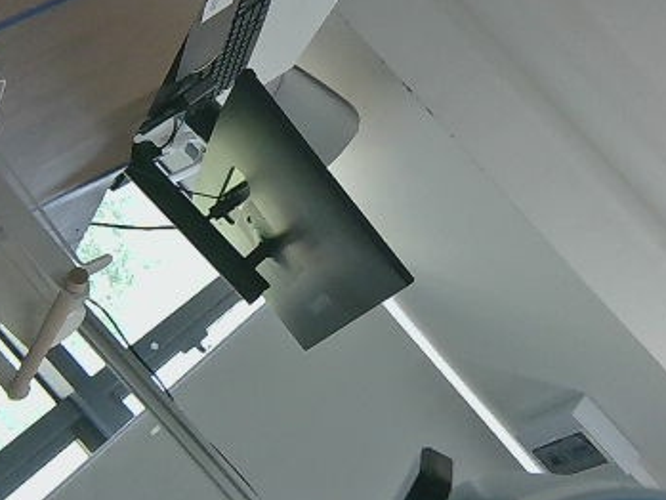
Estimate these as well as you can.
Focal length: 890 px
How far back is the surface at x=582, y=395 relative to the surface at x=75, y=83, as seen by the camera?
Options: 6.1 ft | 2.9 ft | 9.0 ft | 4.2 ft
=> 6.1 ft
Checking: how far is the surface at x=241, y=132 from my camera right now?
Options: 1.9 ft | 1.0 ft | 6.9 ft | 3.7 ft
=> 3.7 ft
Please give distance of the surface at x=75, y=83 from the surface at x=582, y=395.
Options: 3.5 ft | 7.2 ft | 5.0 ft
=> 7.2 ft
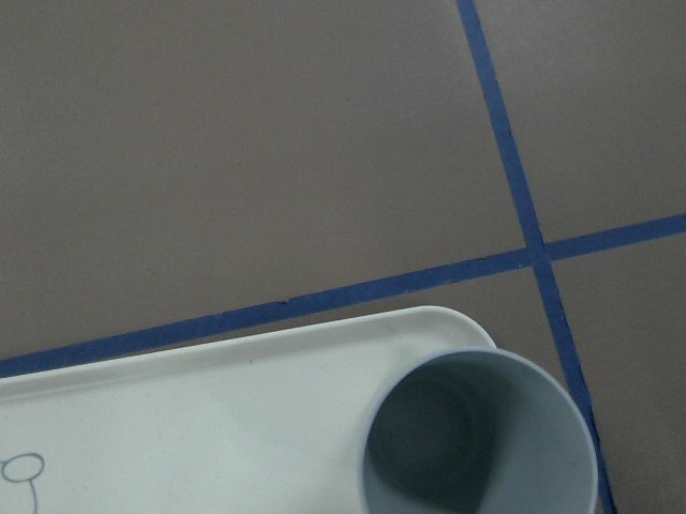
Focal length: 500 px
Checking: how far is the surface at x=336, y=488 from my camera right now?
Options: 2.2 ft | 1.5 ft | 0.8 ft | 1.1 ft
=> 0.8 ft
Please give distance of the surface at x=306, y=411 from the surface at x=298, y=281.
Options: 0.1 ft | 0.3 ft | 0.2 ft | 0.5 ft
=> 0.2 ft
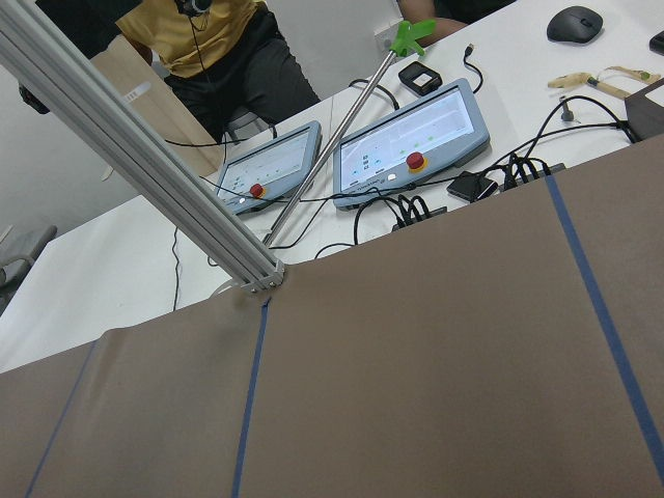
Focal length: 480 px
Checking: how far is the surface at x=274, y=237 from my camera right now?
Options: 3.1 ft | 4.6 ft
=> 3.1 ft
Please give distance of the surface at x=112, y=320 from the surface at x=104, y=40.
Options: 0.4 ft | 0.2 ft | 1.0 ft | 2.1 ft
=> 2.1 ft
